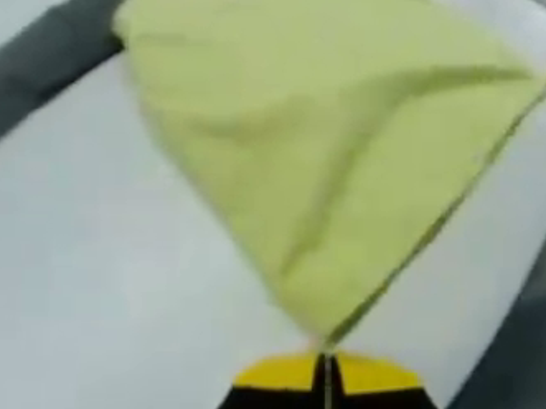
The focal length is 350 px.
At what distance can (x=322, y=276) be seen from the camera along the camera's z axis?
144mm

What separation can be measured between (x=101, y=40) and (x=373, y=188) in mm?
230

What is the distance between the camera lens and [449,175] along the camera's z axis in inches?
7.20

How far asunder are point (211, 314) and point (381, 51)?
223 millimetres

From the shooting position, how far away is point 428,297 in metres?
0.14

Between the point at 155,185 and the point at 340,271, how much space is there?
9.6 centimetres

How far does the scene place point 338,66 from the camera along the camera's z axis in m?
0.22

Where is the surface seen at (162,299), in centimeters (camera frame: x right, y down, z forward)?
(-4.6, 3.8, 13.5)

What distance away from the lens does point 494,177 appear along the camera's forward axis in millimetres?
190

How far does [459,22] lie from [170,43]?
31.0cm

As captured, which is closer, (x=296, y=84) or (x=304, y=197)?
(x=304, y=197)

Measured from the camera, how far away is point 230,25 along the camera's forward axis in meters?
0.24

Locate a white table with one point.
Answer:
[32,314]

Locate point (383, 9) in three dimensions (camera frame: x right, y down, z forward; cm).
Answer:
(10.4, -19.6, 29.9)

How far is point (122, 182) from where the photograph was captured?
0.16 m

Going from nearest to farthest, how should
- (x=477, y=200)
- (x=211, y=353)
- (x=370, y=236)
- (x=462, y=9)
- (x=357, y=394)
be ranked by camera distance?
(x=357, y=394) → (x=211, y=353) → (x=370, y=236) → (x=477, y=200) → (x=462, y=9)

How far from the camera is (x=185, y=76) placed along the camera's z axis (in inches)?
7.94

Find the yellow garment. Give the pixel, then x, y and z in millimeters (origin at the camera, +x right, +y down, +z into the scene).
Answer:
[320, 116], at (26, -50, 192)

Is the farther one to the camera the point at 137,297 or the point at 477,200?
the point at 477,200
